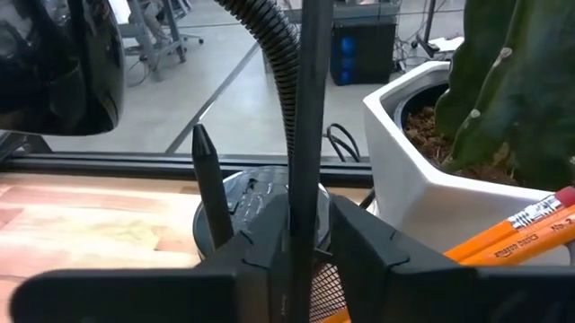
distance from camera to the upright dark pen @ (302, 117)? Use centimeters.
9.4 centimeters
Need depth of point (407, 80) from the camera. Use centimeters.
18.5 centimeters
quick q: point (128, 250) farther from cam than point (155, 117)? Write 1 for yes and 0 for no.
0
Depth of point (280, 180) from the viewer? Use centimeters.
28.7 centimeters
